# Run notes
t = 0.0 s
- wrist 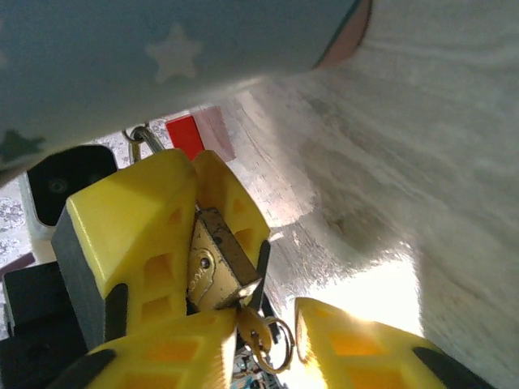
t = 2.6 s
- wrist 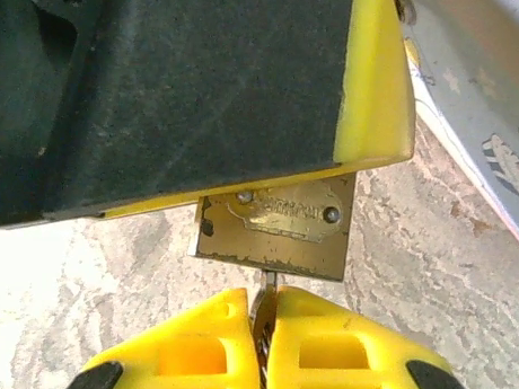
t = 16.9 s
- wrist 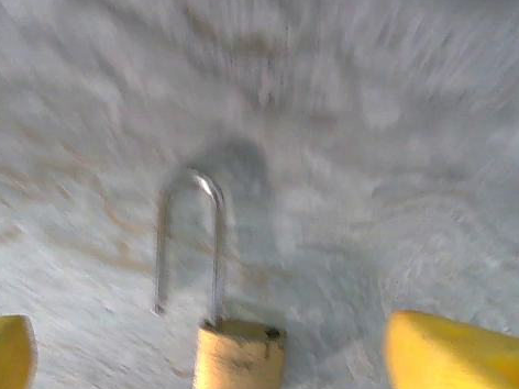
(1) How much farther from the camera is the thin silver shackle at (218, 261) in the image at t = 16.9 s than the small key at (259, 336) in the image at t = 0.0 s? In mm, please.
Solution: 61 millimeters
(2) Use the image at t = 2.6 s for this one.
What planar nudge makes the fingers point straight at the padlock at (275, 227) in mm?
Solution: right: 2 millimeters, up: 24 millimeters
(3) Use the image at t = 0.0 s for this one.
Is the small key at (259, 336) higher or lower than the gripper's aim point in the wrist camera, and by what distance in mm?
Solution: down: 6 millimeters
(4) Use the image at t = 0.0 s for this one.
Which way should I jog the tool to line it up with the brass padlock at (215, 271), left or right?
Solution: left
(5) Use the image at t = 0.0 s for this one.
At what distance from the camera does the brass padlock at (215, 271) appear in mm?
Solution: ~88 millimeters
